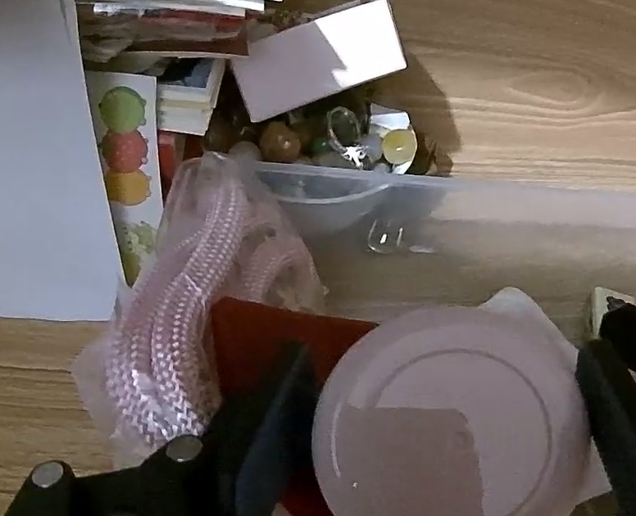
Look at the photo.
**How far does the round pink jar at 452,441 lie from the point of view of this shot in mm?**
Measured from the camera, the round pink jar at 452,441 is 84 mm away.

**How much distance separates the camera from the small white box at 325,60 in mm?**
The small white box at 325,60 has a depth from the camera of 200 mm.

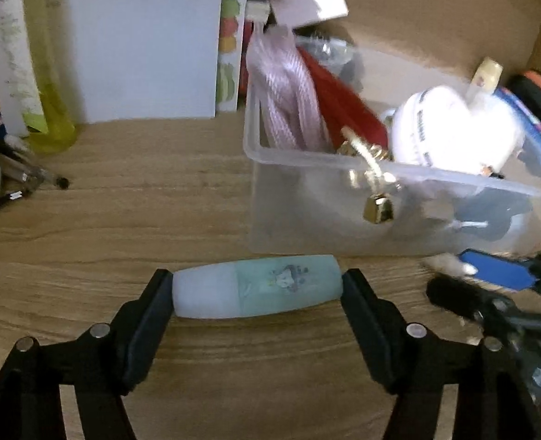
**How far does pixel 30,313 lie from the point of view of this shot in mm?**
Measured from the camera, pixel 30,313 is 106 mm away.

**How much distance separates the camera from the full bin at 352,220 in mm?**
The full bin at 352,220 has a depth from the camera of 131 mm.

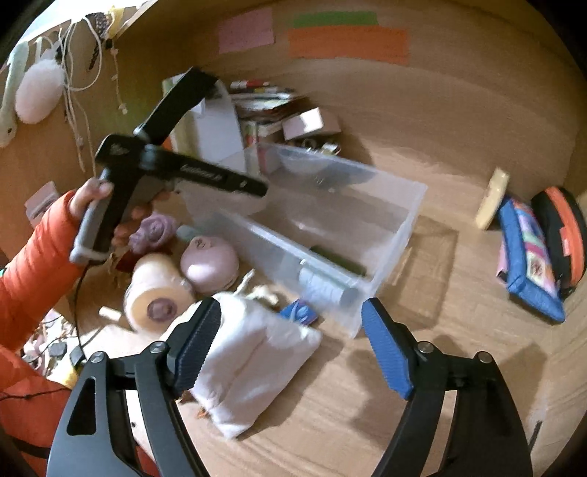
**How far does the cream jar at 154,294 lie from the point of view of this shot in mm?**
Measured from the camera, the cream jar at 154,294 is 157 mm away.

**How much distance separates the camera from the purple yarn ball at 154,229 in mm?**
The purple yarn ball at 154,229 has a depth from the camera of 273 mm.

